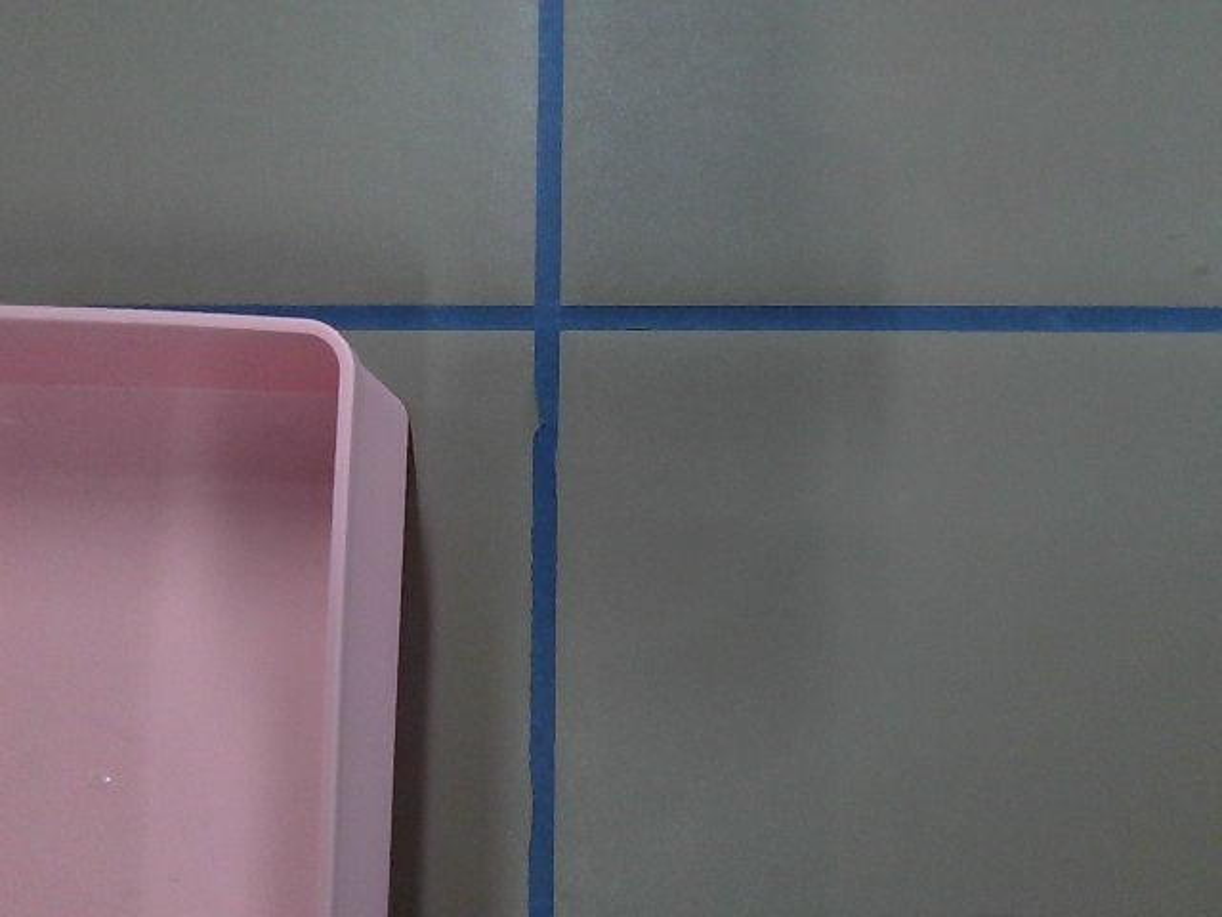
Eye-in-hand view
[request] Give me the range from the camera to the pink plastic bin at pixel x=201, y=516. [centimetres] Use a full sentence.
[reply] Looking through the camera, the pink plastic bin at pixel x=201, y=516 is about 35.1 cm away.
